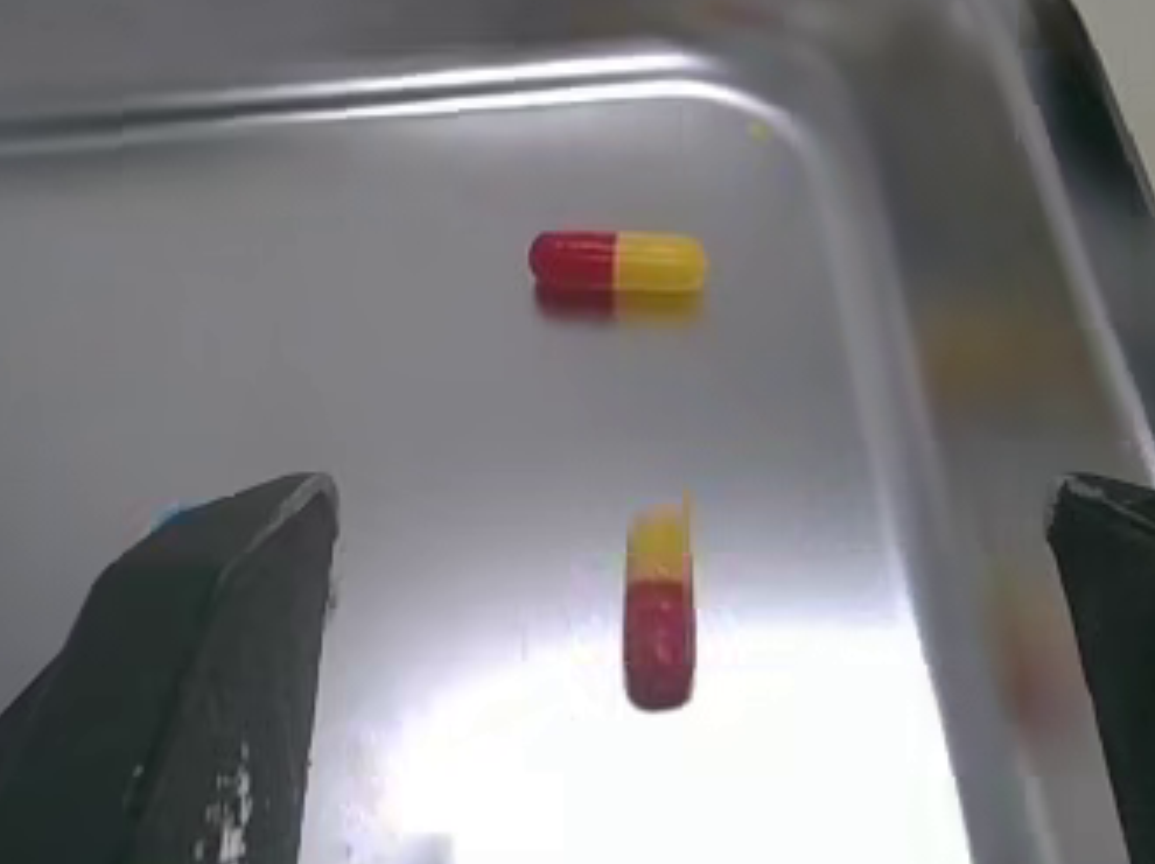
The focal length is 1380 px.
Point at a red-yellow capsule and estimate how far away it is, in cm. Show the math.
Pixel: (575, 264)
Edges: (530, 264), (705, 264)
Span in the image = 705 - 530 = 175 px
Physical span ≈ 2.2 cm
Depth = focal length · physical span / span in the image = 1380 · 2.2 / 175 = 17.3 cm
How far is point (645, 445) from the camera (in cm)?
16.5
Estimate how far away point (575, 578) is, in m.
0.154
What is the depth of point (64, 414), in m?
0.171
